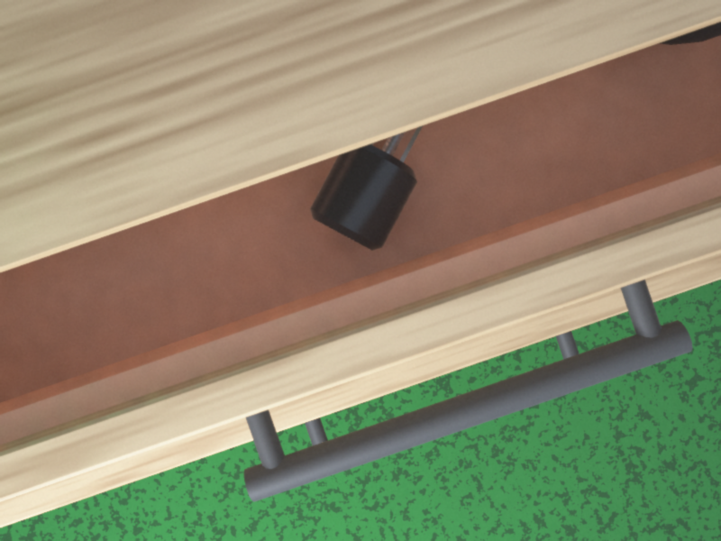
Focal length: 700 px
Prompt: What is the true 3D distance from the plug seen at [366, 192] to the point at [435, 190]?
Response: Best guess: 4.4 cm.

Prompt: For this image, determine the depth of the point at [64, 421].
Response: About 19.7 cm.

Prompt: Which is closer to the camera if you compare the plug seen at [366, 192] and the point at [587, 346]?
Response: I'd say the plug seen at [366, 192].

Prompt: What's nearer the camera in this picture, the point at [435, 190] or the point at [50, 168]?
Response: The point at [50, 168] is the nearer one.

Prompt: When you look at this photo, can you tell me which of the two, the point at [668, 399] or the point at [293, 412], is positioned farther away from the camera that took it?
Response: The point at [668, 399] is further.

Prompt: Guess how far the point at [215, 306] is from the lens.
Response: 27.6 cm or so.

